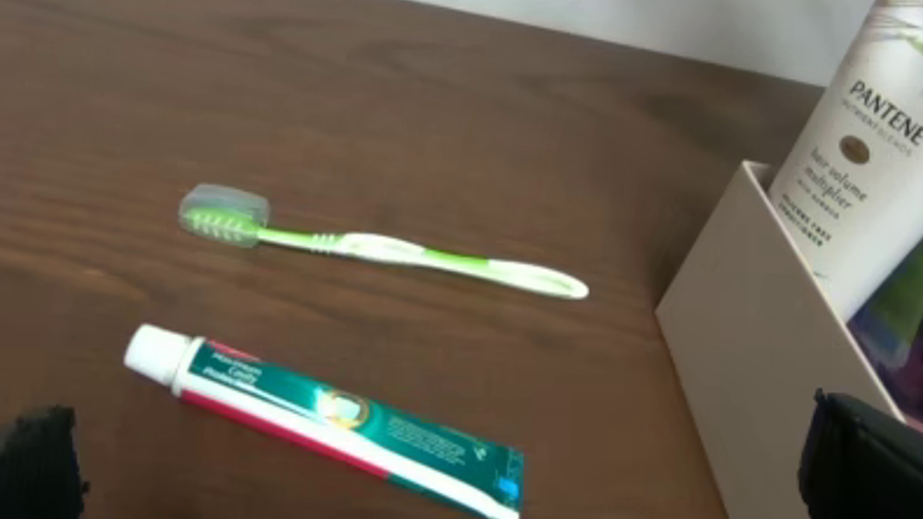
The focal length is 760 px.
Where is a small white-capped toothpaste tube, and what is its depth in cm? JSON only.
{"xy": [424, 454], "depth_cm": 25.8}
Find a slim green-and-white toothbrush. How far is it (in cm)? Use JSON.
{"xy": [225, 213], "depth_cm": 33.3}
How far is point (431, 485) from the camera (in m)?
0.254
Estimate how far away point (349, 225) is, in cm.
36.6
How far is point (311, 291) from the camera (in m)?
0.326
